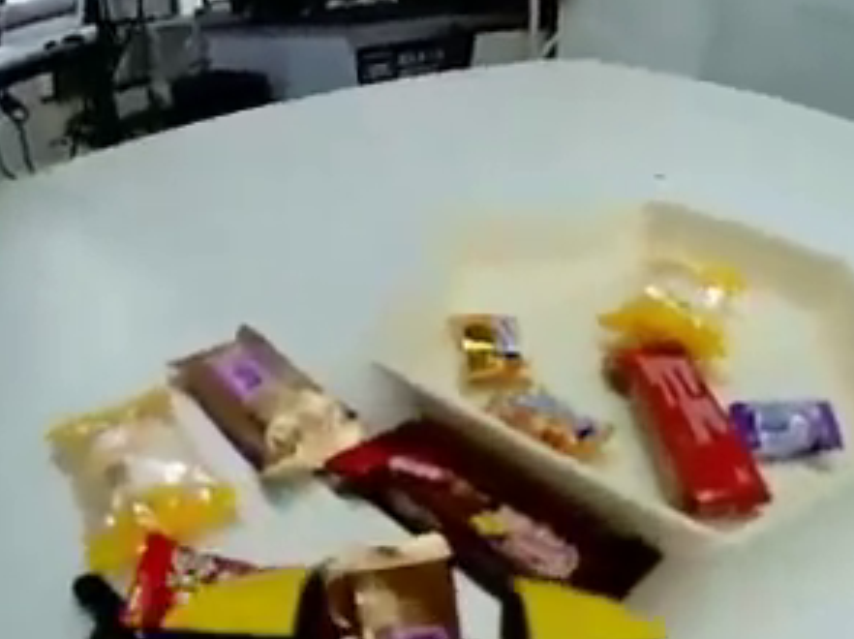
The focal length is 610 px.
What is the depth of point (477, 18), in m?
2.319
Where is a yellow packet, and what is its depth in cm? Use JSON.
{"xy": [132, 463], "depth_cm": 17.0}
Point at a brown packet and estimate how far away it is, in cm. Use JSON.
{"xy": [262, 399], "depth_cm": 19.9}
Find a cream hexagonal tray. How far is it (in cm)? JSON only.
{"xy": [811, 332], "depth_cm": 23.0}
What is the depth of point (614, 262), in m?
0.293
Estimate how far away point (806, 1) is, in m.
1.793
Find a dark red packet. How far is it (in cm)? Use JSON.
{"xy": [506, 527], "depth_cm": 15.0}
